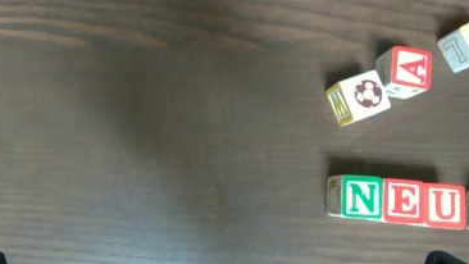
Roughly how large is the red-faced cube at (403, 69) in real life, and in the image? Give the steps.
Physical size ~ 3.8 cm
Edge pixels: (403, 46), (403, 98)
Size in pixels = 98 - 46 = 52 px
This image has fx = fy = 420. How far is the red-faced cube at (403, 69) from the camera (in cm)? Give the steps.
Distance = focal length * physical size / size in pixels = 420 * 3.8 / 52 = 30.7 cm
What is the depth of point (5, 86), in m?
0.313
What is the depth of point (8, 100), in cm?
31.1
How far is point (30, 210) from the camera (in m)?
0.299
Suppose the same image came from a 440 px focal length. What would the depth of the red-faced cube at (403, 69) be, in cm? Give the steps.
Distance = focal length * physical size / size in pixels = 440 * 3.8 / 52 = 32.2 cm
